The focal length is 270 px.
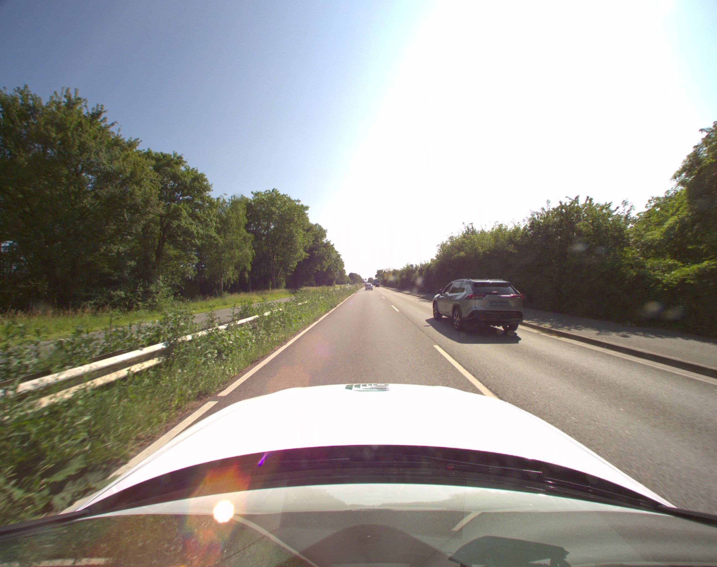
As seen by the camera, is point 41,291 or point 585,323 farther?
point 41,291

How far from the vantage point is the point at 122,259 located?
17993mm

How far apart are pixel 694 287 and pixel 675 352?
334 cm

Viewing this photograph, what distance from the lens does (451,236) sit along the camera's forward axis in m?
28.7

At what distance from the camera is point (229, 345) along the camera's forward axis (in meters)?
4.88

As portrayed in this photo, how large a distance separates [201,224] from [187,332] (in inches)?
882

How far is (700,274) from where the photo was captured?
6.90m

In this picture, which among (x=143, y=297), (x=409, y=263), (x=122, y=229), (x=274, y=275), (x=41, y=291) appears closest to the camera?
(x=122, y=229)

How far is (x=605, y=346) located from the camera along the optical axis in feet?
21.3

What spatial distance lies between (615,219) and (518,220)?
7.49 metres

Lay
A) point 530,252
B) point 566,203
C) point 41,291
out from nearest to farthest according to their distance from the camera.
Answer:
1. point 566,203
2. point 530,252
3. point 41,291

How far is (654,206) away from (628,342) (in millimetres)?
9794

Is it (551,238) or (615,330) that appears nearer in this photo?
(615,330)

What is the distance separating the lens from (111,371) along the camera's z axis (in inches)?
126

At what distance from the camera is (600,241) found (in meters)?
10.5

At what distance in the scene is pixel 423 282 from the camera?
40.4m

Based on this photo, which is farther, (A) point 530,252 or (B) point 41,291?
(B) point 41,291

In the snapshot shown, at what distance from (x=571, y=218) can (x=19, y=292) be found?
35.6 meters

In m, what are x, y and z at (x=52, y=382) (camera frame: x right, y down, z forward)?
(-2.88, 0.92, 2.49)

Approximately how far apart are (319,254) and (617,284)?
49.3 metres

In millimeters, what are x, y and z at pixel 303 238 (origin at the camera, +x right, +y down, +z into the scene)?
(-9960, -7034, 44115)

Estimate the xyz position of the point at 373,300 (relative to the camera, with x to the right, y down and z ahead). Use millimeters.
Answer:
(856, 1612, 23725)

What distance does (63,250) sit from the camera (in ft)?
49.2
